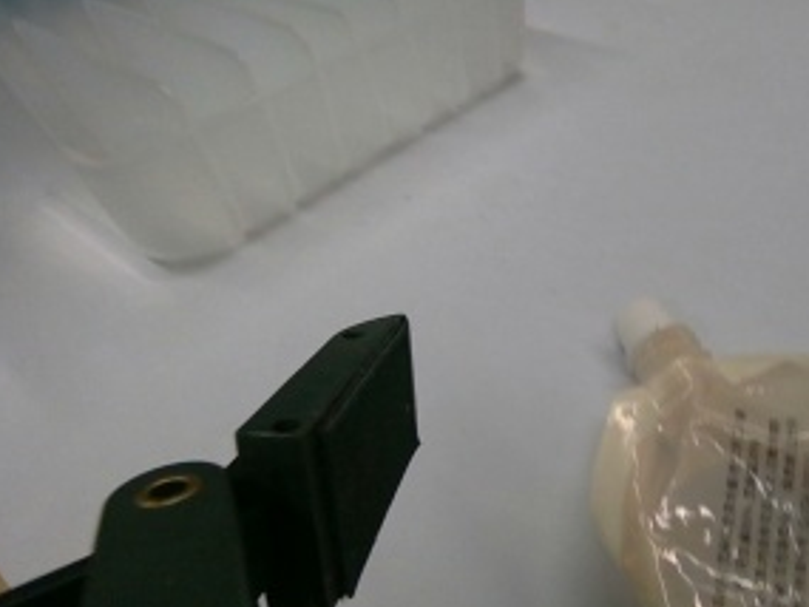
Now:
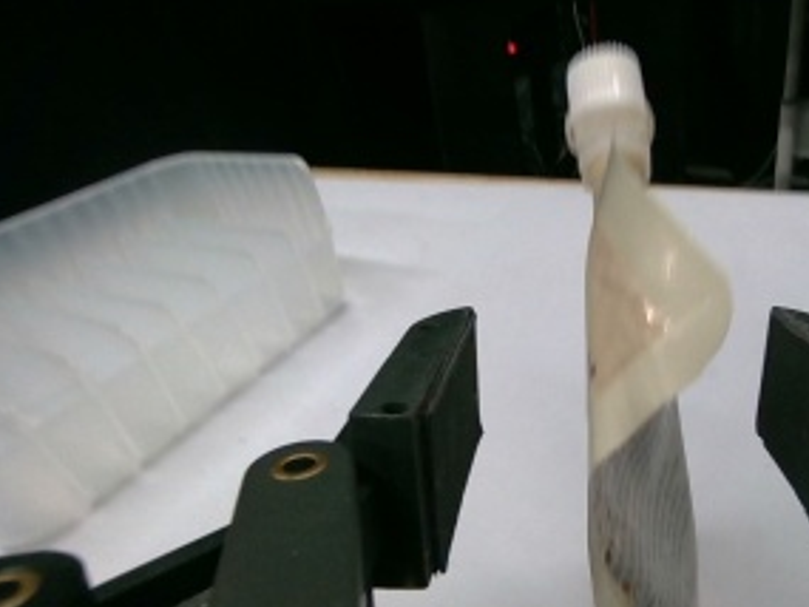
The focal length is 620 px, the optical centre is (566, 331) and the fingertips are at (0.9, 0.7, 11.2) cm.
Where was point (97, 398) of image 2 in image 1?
[265, 107]
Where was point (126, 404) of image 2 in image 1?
[292, 124]
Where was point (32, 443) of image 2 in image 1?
[194, 141]
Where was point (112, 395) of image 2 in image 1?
[280, 108]
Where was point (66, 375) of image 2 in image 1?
[235, 68]
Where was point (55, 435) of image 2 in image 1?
[218, 138]
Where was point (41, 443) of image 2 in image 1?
[203, 144]
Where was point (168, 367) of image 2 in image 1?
[339, 92]
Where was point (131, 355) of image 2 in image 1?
[304, 65]
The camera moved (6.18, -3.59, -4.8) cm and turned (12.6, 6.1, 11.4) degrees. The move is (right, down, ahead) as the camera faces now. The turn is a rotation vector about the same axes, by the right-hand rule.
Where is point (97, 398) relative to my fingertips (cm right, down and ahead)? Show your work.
Match in image 1: (265, 107)
Lens distortion: small
Without the rotation = (265, 107) rotated by (-12.6, -6.1, -11.4) degrees = (168, 312)
Parallax in y = 312 - 398 = -86 px
Pixels from centre = 312 - 331 = -19 px
Depth = (focal length × move down - pixels from centre × move ahead) / parallax = (620 × (-3.59) - (-19) × (-4.8)) / (-86) = (-2225.8 - 91.2) / (-86) = -2317 / (-86) = 26.9 cm
Right of the camera ≈ -20.6 cm
Down from the camera ≈ 3.0 cm
Offset = (right, down, depth) - fingertips = (-20.6, 3.0, 26.9) - (0.9, 0.7, 11.2) = (-21.5, 2.3, 15.7) cm
Between the fingers? no
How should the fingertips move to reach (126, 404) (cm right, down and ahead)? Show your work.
Match in image 1: (292, 124)
Lens distortion: small
Without the rotation = (292, 124) rotated by (-12.6, -6.1, -11.4) degrees = (198, 324)
Parallax in y = 324 - 404 = -80 px
Pixels from centre = 324 - 331 = -7 px
Depth = (focal length × move down - pixels from centre × move ahead) / parallax = (620 × (-3.59) - (-7) × (-4.8)) / (-80) = (-2225.8 - 33.6) / (-80) = -2259.4 / (-80) = 28.2 cm
Right of the camera ≈ -20.3 cm
Down from the camera ≈ 3.4 cm
Offset = (right, down, depth) - fingertips = (-20.3, 3.4, 28.2) - (0.9, 0.7, 11.2) = (-21.2, 2.7, 17.0) cm
Between the fingers? no
